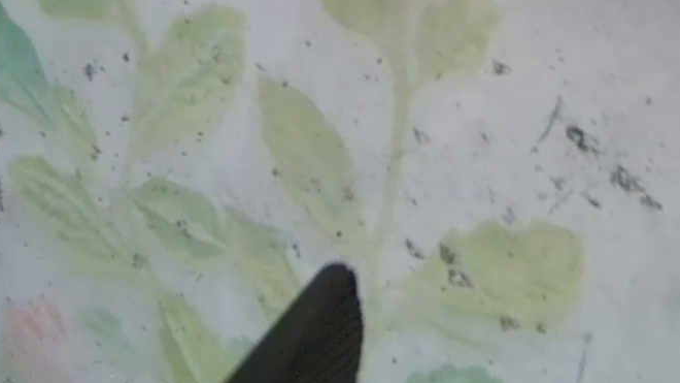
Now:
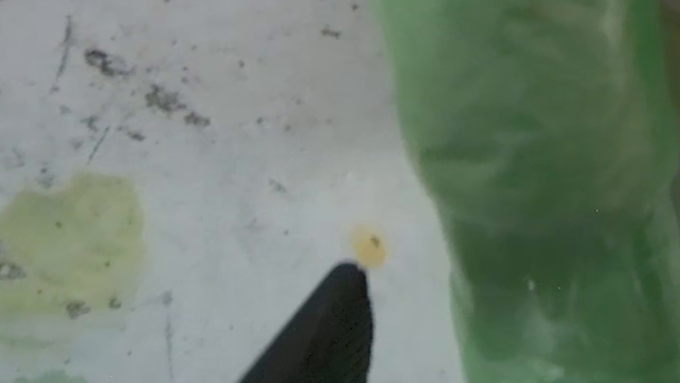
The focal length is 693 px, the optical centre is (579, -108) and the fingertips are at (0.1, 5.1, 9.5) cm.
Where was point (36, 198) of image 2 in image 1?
[497, 230]
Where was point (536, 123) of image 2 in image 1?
out of view
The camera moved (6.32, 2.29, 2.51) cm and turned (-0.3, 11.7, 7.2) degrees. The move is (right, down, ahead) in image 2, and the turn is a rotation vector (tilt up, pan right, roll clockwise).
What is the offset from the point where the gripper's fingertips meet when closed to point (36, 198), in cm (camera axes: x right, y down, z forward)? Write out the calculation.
Same point in image 1: (497, 230)
Lens distortion: small
Corrected for the turn = (497, 230) rotated by (0.3, -11.7, -7.2) degrees = (394, 256)
Shift in x = 394 − 36 = 358 px
Pixels from centre = 394 − 579 = -185 px
Depth = (focal length × move right − pixels from centre × move ahead) ÷ shift = (693 × 6.32 − (-185) × 2.51) ÷ 358 = (4379.76 − (-464.35)) ÷ 358 = 4844.11 ÷ 358 = 13.5 cm
Right of the camera ≈ -10.6 cm
Down from the camera ≈ 5.5 cm
Offset = (right, down, depth) − fingertips = (-10.6, 5.5, 13.5) − (0.1, 5.1, 9.5) = (-10.7, 0.4, 4.0) cm
Would the fingertips close on that exact spot? no
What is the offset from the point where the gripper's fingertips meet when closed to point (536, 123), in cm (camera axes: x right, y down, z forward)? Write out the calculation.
Same point in image 1: out of view, so can't triangulate
Estimated depth ≈ 8.8 cm
Right of the camera ≈ -0.5 cm
Down from the camera ≈ 2.7 cm
Offset = (right, down, depth) − fingertips = (-0.5, 2.7, 8.8) − (0.1, 5.1, 9.5) = (-0.6, -2.4, -0.7) cm
Would the fingertips close on that exact spot? no
